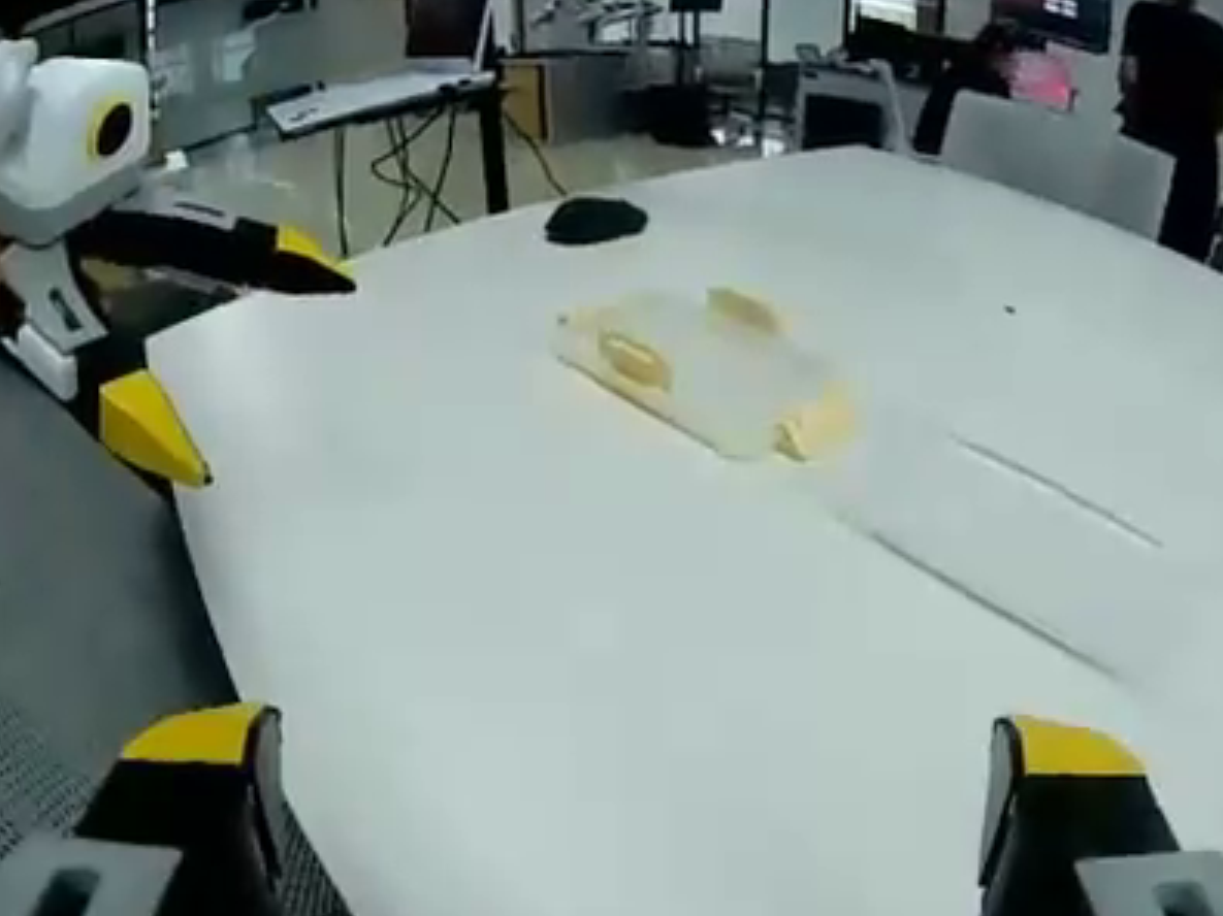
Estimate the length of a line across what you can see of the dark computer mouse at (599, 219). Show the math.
Real span ≈ 9.5 cm
Opposite edges: (549, 219), (645, 219)
Span in pixels = 645 - 549 = 96 px
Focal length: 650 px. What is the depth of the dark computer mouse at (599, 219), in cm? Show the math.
Depth = focal length · real span / span in pixels = 650 · 9.5 / 96 = 64.3 cm
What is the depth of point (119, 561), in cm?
22.6
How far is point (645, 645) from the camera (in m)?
0.235
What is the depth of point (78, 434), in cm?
25.0
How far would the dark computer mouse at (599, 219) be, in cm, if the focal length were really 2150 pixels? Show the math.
Depth = focal length · real span / span in pixels = 2150 · 9.5 / 96 = 212.8 cm
